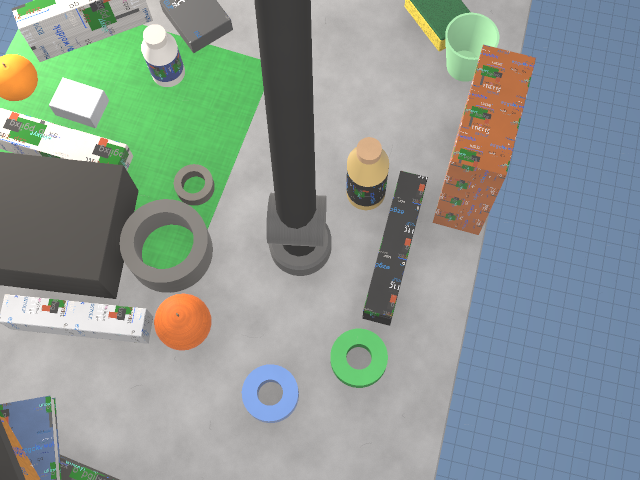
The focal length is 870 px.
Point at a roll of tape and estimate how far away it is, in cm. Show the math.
Position in the image: (153, 221)
Edge pixels: (145, 204), (187, 287)
Apparent size = √((187 − 145)² + (287 − 204)²) = 93 px
Physical size ≈ 11.9 cm
Distance from the camera = focal length × physical size ÷ apparent size = 870 × 11.9 ÷ 93 = 111.3 cm
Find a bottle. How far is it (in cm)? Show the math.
Position in the image: (162, 56)
Edge pixels: (146, 61), (178, 49)
Apparent size = √((178 − 146)² + (61 − 49)²) = 34 px
Physical size ≈ 4.5 cm
Distance from the camera = focal length × physical size ÷ apparent size = 870 × 4.5 ÷ 34 = 115.1 cm
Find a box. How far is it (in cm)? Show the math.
Position in the image: (79, 102)
Edge pixels: (54, 94), (103, 110)
Apparent size = √((103 − 54)² + (110 − 94)²) = 52 px
Physical size ≈ 6.8 cm
Distance from the camera = focal length × physical size ÷ apparent size = 870 × 6.8 ÷ 52 = 113.8 cm
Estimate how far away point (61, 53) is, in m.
1.25
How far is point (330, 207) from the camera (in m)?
1.17
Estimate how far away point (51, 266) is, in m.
1.06
